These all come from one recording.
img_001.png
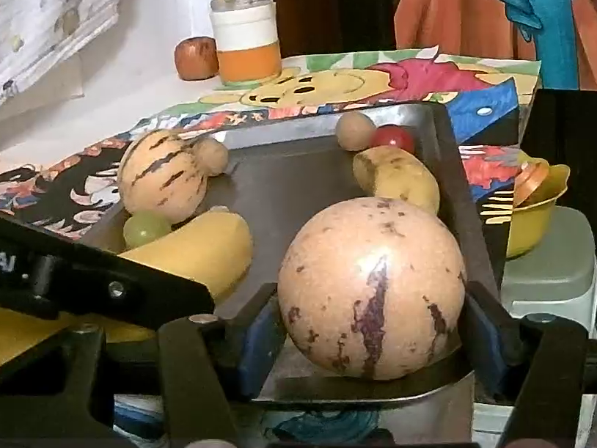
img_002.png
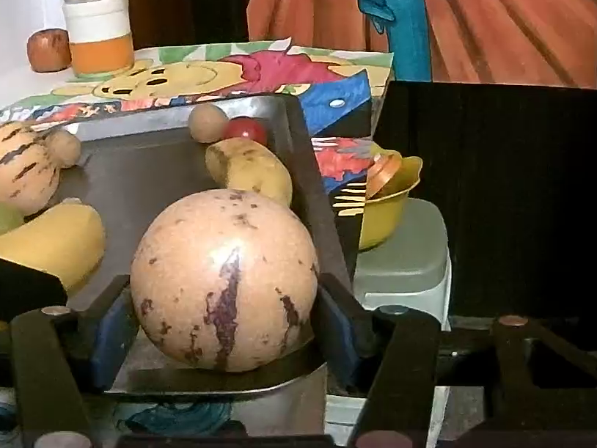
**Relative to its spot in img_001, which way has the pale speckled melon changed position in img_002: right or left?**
Left.

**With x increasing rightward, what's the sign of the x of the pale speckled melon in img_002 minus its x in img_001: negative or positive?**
Negative.

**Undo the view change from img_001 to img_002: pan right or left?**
Left.

